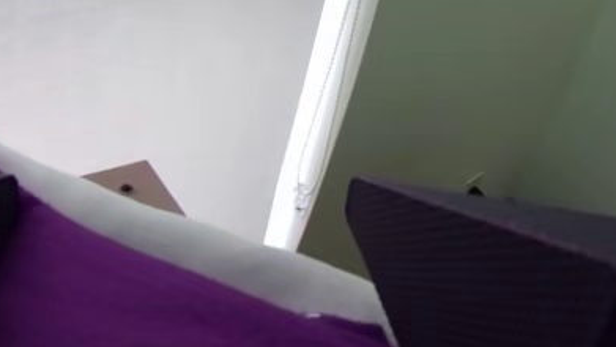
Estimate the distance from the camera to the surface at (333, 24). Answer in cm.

Roughly 52.7 cm.

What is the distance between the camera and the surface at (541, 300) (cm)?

Roughly 6.2 cm.

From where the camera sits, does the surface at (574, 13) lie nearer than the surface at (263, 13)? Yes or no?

No.

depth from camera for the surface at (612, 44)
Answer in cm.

Roughly 116.3 cm.

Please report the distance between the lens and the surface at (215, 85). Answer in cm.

Roughly 48.0 cm.

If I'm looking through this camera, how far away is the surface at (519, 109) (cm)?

Roughly 109.6 cm.

